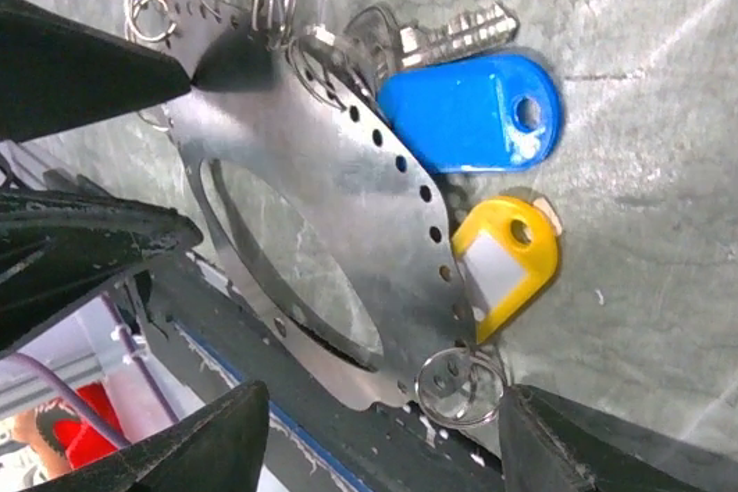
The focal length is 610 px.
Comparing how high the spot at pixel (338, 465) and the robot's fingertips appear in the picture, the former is lower.
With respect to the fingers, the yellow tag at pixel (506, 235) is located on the right.
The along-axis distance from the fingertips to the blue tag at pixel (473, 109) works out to 3 centimetres.
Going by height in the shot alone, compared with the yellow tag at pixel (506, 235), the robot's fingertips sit lower.
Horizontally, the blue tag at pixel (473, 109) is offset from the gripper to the right.
